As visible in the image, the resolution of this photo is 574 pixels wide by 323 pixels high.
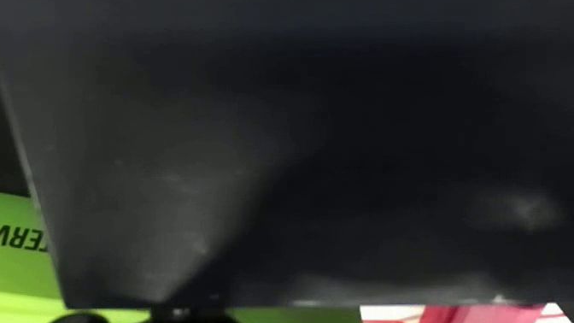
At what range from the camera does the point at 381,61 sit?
0.075m

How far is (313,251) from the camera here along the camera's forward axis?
96 millimetres

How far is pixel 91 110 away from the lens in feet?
0.254

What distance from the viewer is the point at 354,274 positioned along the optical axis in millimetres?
100

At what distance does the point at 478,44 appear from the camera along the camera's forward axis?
2.91 inches

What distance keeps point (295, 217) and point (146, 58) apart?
0.034 meters

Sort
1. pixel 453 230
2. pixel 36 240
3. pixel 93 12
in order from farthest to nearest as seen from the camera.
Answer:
pixel 36 240 → pixel 453 230 → pixel 93 12

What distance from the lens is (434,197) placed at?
9.0cm

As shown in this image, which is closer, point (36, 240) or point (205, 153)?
point (205, 153)

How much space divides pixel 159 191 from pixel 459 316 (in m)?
0.182

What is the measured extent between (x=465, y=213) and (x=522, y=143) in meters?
0.015

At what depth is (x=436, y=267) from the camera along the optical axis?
100mm

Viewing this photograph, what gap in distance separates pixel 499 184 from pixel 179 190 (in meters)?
0.048

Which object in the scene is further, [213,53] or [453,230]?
[453,230]

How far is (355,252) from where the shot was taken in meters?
0.097

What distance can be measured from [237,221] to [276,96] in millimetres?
24

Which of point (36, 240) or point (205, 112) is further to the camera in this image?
point (36, 240)

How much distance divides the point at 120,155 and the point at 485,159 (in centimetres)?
5.3

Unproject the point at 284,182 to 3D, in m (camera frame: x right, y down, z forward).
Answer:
(0.000, 0.003, 0.087)

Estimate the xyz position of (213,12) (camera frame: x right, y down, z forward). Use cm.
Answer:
(-0.9, -1.8, 6.9)

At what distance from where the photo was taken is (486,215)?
0.093m

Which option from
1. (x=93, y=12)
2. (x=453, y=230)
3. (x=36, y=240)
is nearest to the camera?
(x=93, y=12)

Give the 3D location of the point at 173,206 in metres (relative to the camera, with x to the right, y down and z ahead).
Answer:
(-0.017, 0.007, 0.089)
